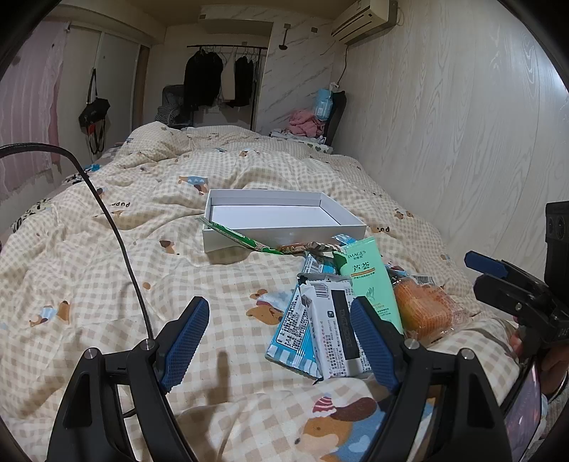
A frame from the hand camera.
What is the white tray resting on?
It is resting on the patterned quilt on the bed.
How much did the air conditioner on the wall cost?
I can't tell its price from the photo.
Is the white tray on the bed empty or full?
The white tray is empty.
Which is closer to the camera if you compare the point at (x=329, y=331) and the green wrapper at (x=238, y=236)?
The point at (x=329, y=331).
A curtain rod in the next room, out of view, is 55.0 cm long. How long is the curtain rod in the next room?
55.0 cm
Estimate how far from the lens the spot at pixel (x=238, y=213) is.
431 millimeters.
